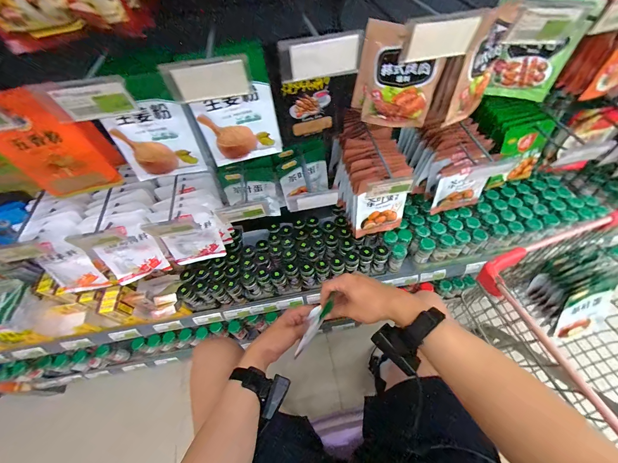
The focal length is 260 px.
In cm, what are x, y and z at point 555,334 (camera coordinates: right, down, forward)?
(54.6, 22.8, 58.3)

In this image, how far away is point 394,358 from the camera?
380 mm

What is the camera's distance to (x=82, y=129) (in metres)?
0.377

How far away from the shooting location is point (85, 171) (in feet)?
1.506

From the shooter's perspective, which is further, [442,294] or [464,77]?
[442,294]

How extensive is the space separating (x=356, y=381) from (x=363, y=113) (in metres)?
0.950

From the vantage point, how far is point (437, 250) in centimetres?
77.4

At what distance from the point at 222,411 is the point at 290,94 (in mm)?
539

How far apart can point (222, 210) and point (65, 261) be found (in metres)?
0.371

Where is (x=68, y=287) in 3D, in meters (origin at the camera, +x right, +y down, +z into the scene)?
(-0.559, 0.129, 0.613)

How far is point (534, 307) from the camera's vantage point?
636 millimetres

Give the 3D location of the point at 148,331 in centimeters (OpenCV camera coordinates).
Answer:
(-47.7, 29.7, 78.1)

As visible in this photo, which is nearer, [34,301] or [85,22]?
[85,22]

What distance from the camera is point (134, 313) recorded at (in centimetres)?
70.8

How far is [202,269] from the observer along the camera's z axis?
74.9 centimetres

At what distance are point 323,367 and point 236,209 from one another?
77.0 centimetres

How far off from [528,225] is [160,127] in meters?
0.931

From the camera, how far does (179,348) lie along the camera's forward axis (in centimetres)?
88.3

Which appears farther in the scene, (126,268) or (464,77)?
(126,268)

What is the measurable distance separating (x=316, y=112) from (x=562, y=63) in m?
0.445

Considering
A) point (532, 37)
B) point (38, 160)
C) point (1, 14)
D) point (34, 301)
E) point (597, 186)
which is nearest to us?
point (1, 14)

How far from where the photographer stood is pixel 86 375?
880 millimetres

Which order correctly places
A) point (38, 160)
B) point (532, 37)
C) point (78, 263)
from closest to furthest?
point (532, 37) → point (38, 160) → point (78, 263)
